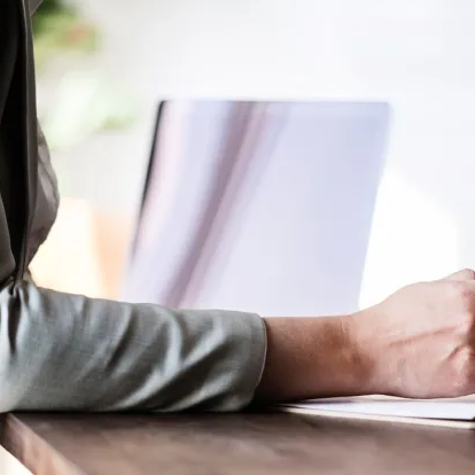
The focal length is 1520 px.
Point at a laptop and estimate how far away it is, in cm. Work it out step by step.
Position in the image: (258, 205)
Edge pixels: (127, 263), (384, 150)
Span in pixels = √((384 - 127)² + (263 - 150)²) = 281 px
Actual span ≈ 28.3 cm
Distance from the camera = focal length × actual span / span in pixels = 1520 × 28.3 / 281 = 153.1 cm
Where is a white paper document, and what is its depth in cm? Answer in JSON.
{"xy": [440, 405], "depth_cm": 128.2}
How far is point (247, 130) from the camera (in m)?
1.548
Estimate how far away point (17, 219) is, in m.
1.338
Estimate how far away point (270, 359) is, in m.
1.262
